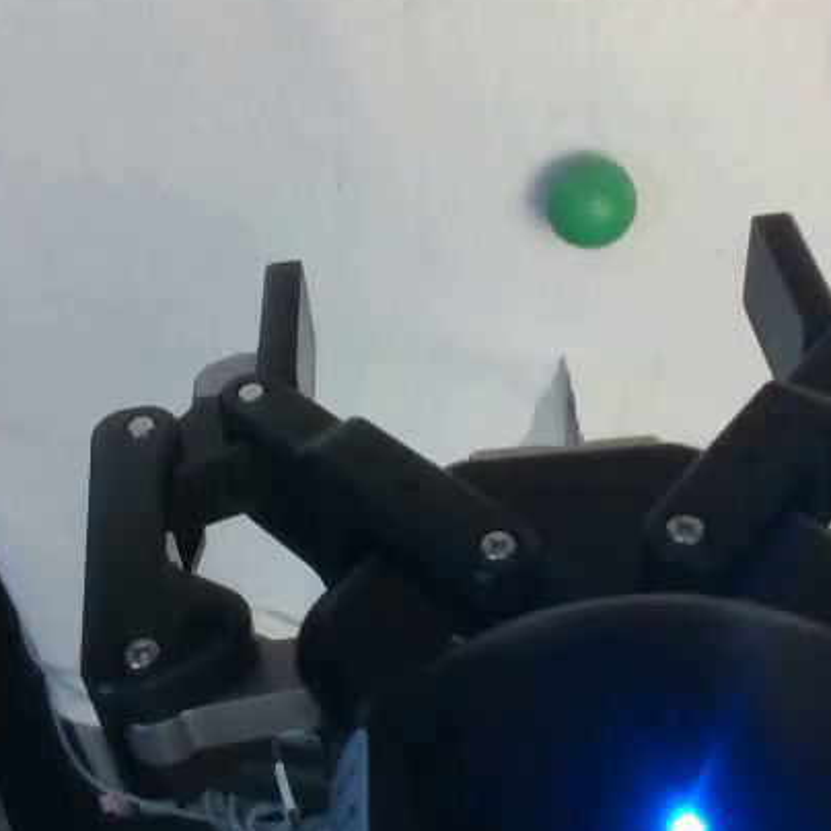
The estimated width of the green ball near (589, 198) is 4.2 centimetres.
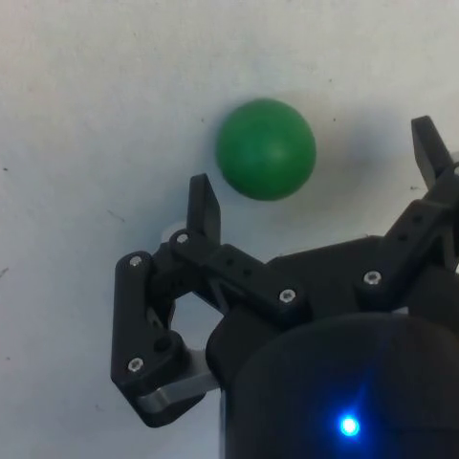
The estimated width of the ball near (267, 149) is 4.3 centimetres.
